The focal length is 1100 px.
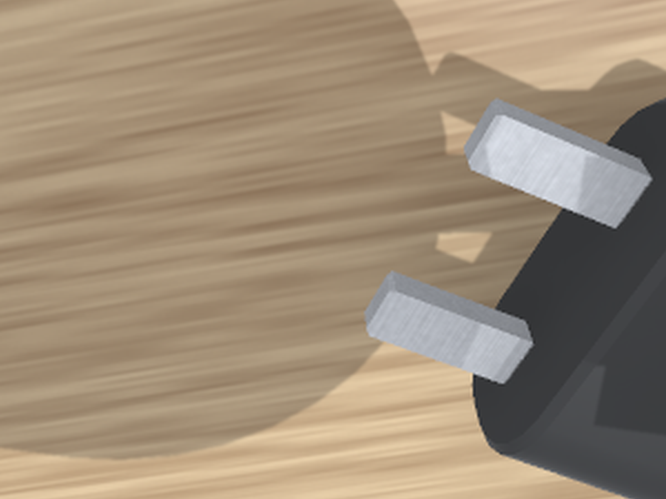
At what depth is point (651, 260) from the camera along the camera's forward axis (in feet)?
0.35

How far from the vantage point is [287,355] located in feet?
0.45

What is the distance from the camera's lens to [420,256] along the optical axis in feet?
0.43

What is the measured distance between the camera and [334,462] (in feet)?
0.48

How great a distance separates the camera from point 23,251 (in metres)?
0.13

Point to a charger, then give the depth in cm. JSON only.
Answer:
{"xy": [656, 298], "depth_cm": 10.7}

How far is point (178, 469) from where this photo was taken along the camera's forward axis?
146 millimetres

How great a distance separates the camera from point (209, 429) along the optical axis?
14.3cm
